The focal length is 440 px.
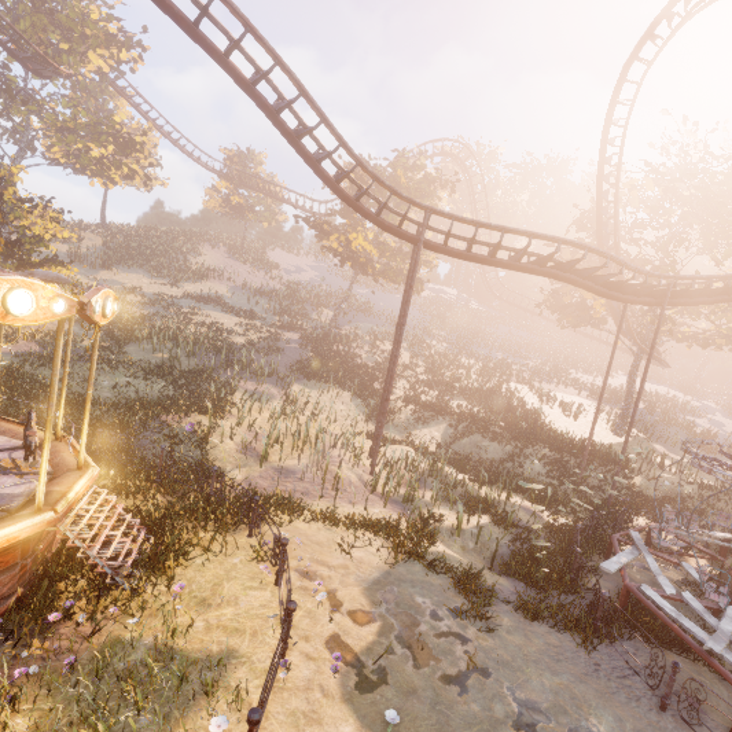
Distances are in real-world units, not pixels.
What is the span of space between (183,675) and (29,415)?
256 inches

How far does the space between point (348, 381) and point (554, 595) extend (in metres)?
17.4

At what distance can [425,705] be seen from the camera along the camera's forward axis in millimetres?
6644

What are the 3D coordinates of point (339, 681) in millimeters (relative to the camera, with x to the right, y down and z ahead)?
(-399, 4989, 6810)

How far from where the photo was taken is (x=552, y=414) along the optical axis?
106ft

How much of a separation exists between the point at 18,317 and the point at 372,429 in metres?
17.6

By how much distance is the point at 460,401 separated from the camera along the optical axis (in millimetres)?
30751

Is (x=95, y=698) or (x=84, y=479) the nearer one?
(x=95, y=698)

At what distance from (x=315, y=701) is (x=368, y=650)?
1457 mm

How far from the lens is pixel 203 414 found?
17.4 meters

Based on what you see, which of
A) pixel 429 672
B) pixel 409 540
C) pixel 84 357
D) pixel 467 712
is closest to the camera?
pixel 467 712

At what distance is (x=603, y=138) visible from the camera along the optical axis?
871 inches

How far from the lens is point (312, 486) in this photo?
46.6 ft

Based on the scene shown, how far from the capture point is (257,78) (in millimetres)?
12892

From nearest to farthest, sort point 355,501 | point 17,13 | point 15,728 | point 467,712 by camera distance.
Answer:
point 15,728 < point 467,712 < point 355,501 < point 17,13

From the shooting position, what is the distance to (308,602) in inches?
337

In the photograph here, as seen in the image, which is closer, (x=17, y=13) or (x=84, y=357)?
(x=84, y=357)

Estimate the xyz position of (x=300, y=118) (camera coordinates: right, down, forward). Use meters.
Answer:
(-2.14, -8.20, 15.09)

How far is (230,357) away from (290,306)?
18.4 meters

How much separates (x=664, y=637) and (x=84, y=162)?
41911 millimetres

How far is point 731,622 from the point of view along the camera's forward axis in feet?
28.5

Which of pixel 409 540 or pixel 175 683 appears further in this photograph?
pixel 409 540

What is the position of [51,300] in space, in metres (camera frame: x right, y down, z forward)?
(-4.54, -0.95, 6.74)
